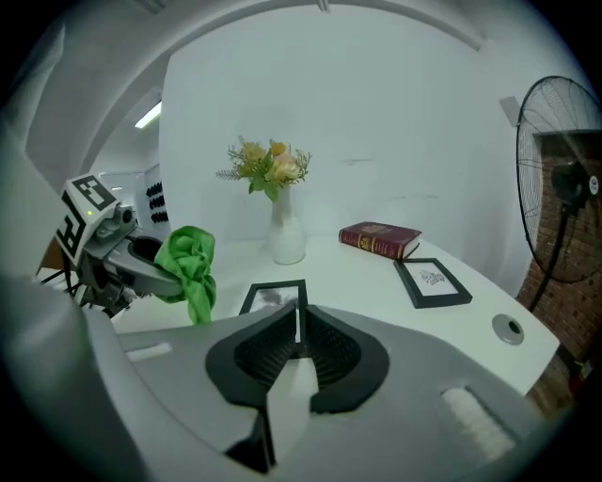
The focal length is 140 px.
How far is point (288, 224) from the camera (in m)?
0.345
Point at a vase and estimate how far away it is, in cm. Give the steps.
Pixel: (287, 238)
Endpoints: (270, 225), (300, 225)
Span in the image = 300 − 270 = 30 px
Real span ≈ 7.6 cm
Distance from the camera = focal length × real span / span in the image = 140 × 7.6 / 30 = 35.5 cm
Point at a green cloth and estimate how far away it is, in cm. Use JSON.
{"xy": [184, 255], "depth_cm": 14.5}
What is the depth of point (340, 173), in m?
0.500
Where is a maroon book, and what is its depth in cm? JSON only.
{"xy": [386, 240], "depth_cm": 33.5}
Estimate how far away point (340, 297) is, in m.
0.233
